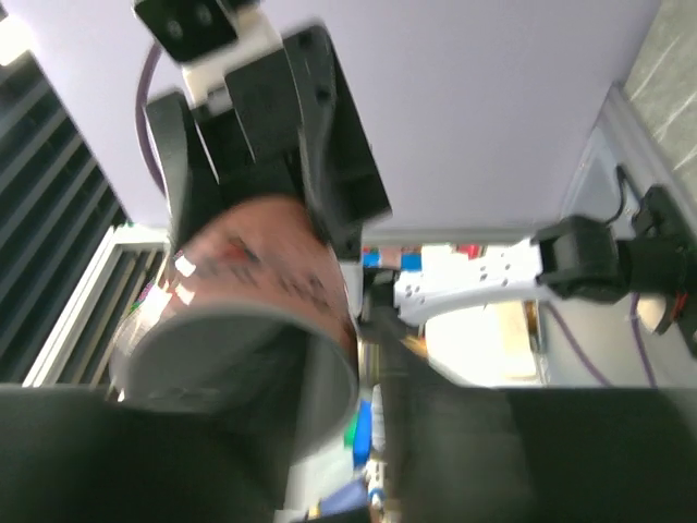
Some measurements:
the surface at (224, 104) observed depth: 23.1 cm
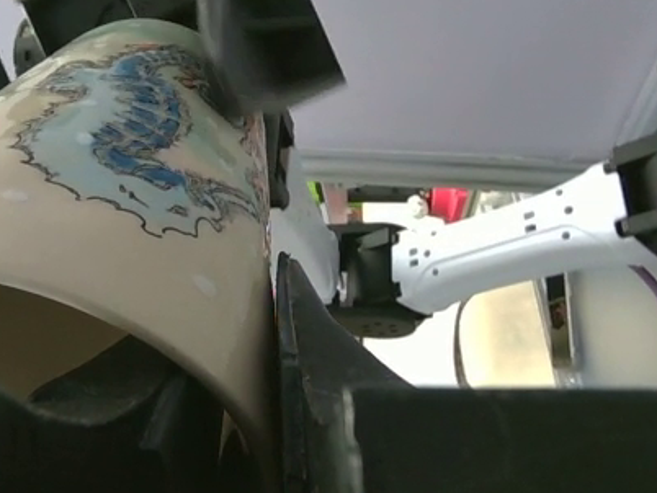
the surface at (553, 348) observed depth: 93.5 cm
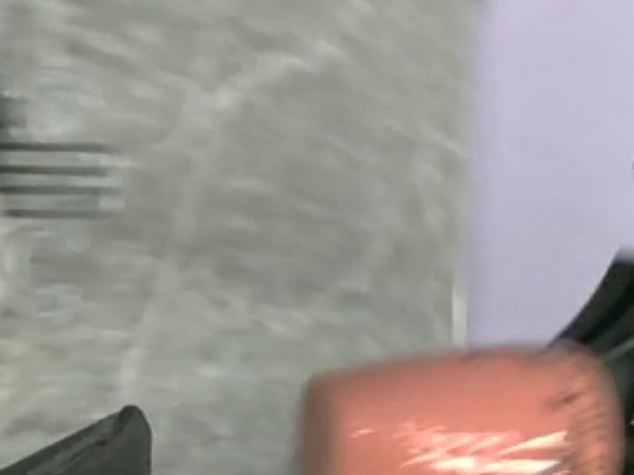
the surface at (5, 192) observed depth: 45.7 cm
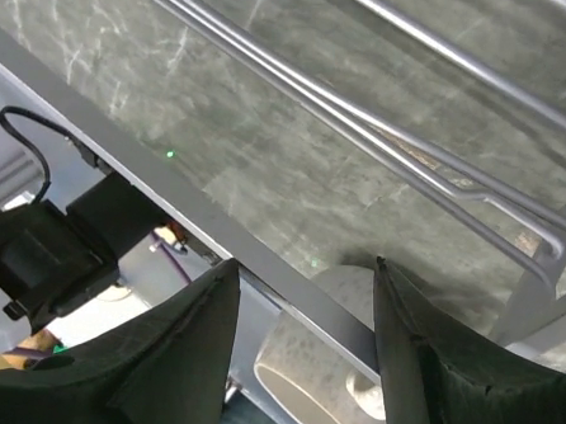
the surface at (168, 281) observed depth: 67.4 cm
